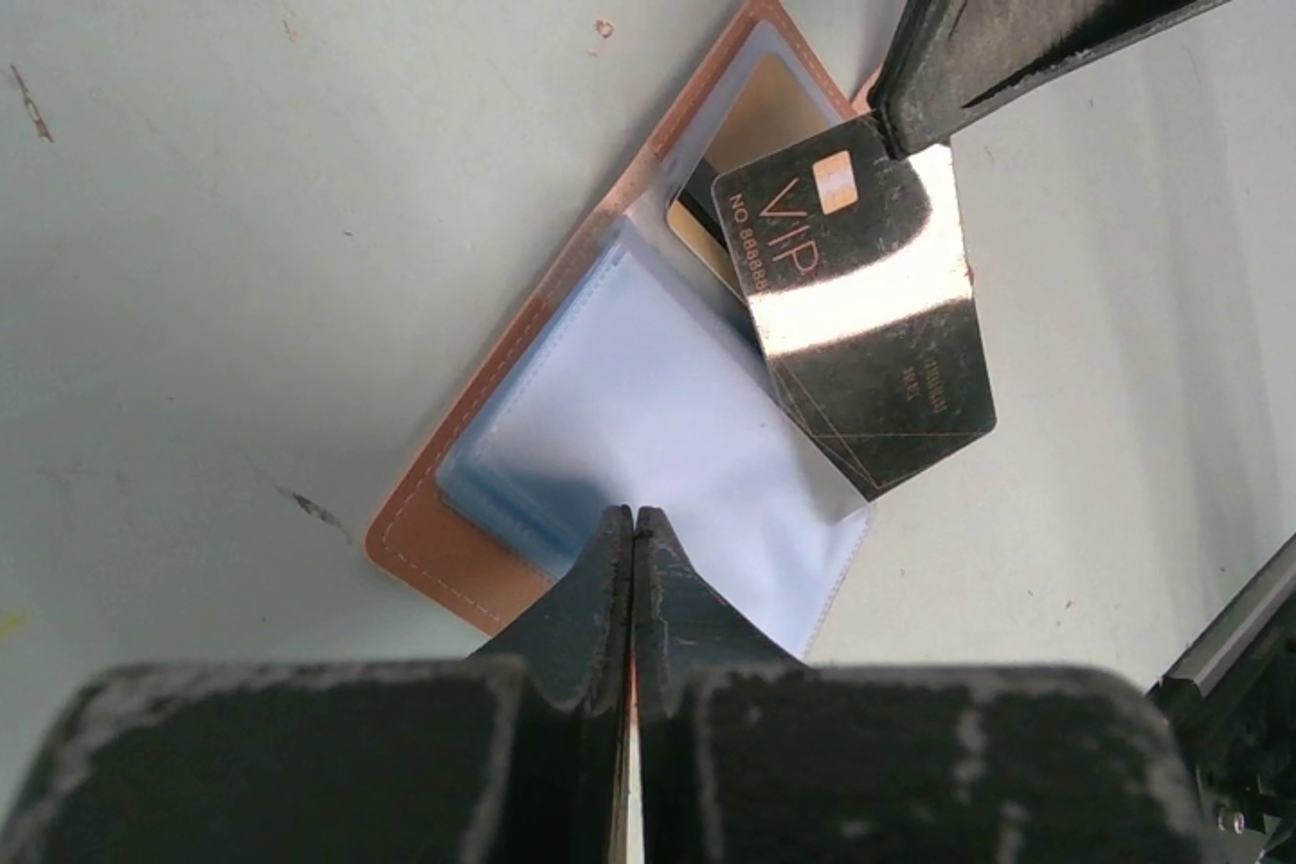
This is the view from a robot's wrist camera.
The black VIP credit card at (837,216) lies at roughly 16.0 centimetres from the camera.
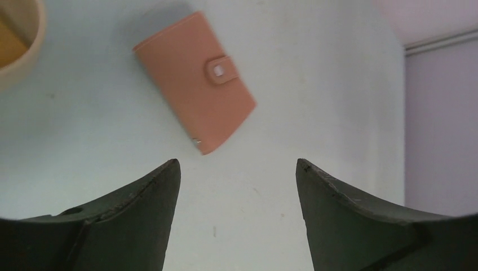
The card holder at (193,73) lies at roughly 20.3 centimetres from the camera.
